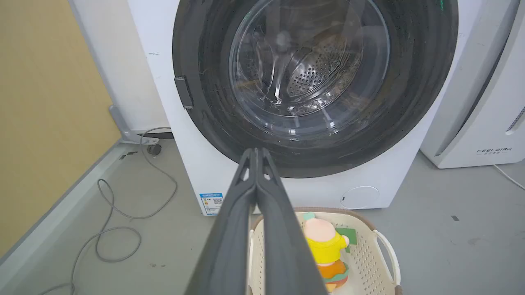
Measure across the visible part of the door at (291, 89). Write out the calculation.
Real size ≈ 48.7 cm
Opposite edges: (176, 89), (441, 89)
Apparent size = 441 - 176 = 265 px
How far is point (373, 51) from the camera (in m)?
0.37
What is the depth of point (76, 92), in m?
0.78
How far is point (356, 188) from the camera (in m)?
0.58
